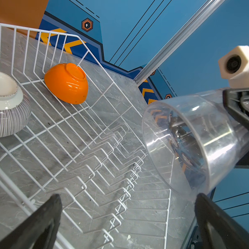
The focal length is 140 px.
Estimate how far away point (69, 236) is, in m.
0.247
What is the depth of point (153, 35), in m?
0.698
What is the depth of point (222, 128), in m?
0.106
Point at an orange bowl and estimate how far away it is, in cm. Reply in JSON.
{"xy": [67, 84], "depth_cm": 34.7}
